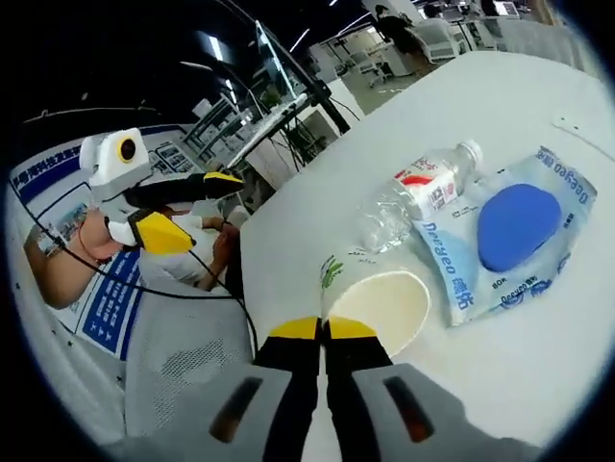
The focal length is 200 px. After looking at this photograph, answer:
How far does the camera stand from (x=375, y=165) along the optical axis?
329mm

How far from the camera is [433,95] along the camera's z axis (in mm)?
362

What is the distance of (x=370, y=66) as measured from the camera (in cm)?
325.6

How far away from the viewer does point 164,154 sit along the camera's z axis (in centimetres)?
304.0

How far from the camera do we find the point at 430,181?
167 mm

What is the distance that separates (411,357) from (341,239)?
0.17m

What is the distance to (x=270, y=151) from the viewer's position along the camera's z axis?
168.8cm

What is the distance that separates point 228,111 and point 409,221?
5208 mm

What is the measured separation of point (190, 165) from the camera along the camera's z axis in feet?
12.33

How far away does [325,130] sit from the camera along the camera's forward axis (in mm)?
1839

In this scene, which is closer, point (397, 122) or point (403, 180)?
point (403, 180)

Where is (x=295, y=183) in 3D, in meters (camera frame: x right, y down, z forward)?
(-0.053, -0.099, 0.477)

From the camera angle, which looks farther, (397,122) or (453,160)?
(397,122)

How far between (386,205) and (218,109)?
5241 mm

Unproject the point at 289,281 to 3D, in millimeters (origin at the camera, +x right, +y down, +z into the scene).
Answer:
(-39, 80, 277)

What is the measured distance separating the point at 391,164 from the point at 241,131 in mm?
5028

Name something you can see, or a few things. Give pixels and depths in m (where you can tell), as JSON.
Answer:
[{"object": "blue wipes packet", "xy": [512, 236]}, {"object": "person", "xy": [72, 255]}, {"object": "clear water bottle", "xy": [415, 197]}, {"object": "cup", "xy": [380, 300], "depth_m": 0.102}, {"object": "grey mesh chair", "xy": [183, 356]}]
